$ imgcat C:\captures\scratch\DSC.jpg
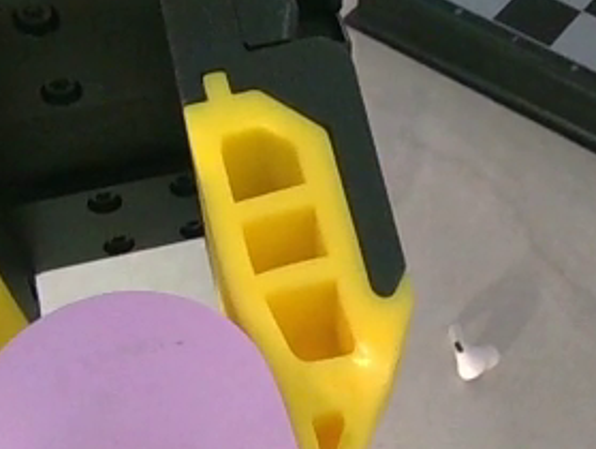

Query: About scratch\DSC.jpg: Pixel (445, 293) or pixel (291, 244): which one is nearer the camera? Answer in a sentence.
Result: Pixel (291, 244) is closest.
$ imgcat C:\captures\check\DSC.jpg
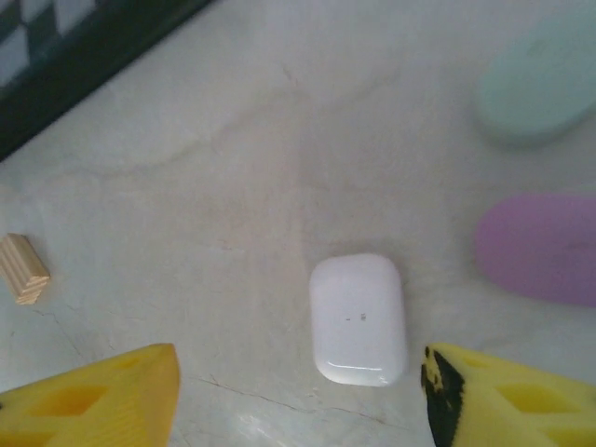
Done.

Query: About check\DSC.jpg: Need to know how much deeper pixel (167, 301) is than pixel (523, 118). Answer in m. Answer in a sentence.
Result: It's 0.096 meters deeper.
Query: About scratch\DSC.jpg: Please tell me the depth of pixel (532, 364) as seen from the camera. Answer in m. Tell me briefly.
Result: Approximately 0.414 meters.
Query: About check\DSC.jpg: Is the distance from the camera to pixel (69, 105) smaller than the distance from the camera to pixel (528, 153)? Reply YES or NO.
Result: NO.
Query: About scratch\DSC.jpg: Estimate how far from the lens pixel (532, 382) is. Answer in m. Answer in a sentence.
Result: I'd say 0.408 meters.
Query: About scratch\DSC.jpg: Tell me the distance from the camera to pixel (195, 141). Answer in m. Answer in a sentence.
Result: The depth is 0.119 meters.
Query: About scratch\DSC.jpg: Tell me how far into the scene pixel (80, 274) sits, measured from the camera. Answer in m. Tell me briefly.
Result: 0.458 meters or so.
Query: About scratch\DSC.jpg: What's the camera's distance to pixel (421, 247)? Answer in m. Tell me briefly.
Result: 0.460 meters or so.
